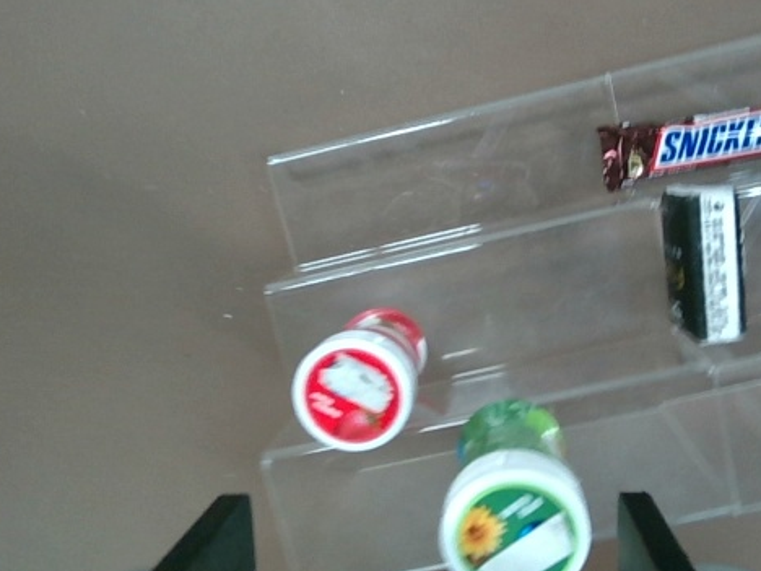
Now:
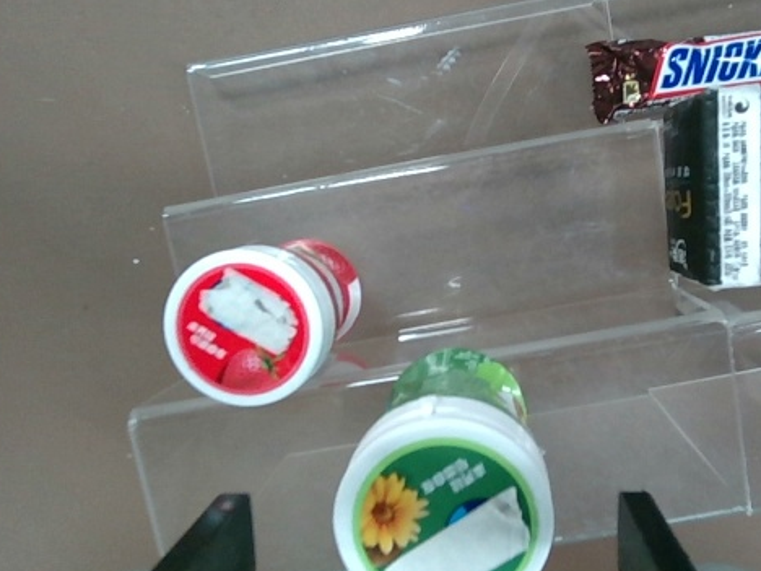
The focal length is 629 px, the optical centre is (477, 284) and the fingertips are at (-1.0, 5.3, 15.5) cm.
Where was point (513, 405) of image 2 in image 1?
[554, 445]
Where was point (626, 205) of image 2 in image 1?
[635, 267]
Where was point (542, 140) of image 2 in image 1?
[563, 219]
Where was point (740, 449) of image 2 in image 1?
[729, 464]
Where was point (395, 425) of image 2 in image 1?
[479, 474]
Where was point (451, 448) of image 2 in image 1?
[518, 488]
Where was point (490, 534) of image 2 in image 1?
[546, 544]
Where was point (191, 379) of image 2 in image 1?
[316, 435]
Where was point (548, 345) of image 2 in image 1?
[578, 392]
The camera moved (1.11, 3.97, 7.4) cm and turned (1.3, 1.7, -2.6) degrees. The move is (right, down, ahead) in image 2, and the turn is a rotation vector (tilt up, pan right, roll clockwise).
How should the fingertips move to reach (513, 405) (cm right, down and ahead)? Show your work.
Match in image 1: (554, 445)
Lens distortion: small
Without the rotation = (554, 445) rotated by (-1.3, -1.7, 2.6) degrees = (528, 463)
Parallax in y = 463 - 405 = 58 px
Pixels from centre = 463 - 284 = 179 px
Depth = (focal length * move down - pixels from centre * move ahead) / parallax = (629 * 3.97 - 179 * 7.4) / 58 = (2497.13 - 1324.6) / 58 = 1172.53 / 58 = 20.2 cm
Right of the camera = (x - centre x) * depth / focal length = (513 - 477) * 20.2 / 629 = 1.2 cm
Down from the camera = (y - centre y) * depth / focal length = (405 - 284) * 20.2 / 629 = 3.9 cm
Offset = (right, down, depth) - fingertips = (1.2, 3.9, 20.2) - (-1.0, 5.3, 15.5) = (2.2, -1.4, 4.7) cm
Between the fingers? no
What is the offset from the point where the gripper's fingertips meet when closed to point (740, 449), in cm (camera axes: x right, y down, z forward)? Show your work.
Match in image 1: (729, 464)
Lens distortion: small
Without the rotation = (729, 464) rotated by (-1.3, -1.7, 2.6) degrees = (701, 488)
Parallax in x = 701 - 740 = -39 px
Pixels from centre = 701 - 477 = 224 px
Depth = (focal length * move right - pixels from centre * move ahead) / parallax = (629 * 1.11 - 224 * 7.4) / (-39) = (698.19 - 1657.6) / (-39) = -959.41 / (-39) = 24.6 cm
Right of the camera = (x - centre x) * depth / focal length = (740 - 477) * 24.6 / 629 = 10.3 cm
Down from the camera = (y - centre y) * depth / focal length = (449 - 284) * 24.6 / 629 = 6.5 cm
Offset = (right, down, depth) - fingertips = (10.3, 6.5, 24.6) - (-1.0, 5.3, 15.5) = (11.3, 1.2, 9.1) cm
Between the fingers? no
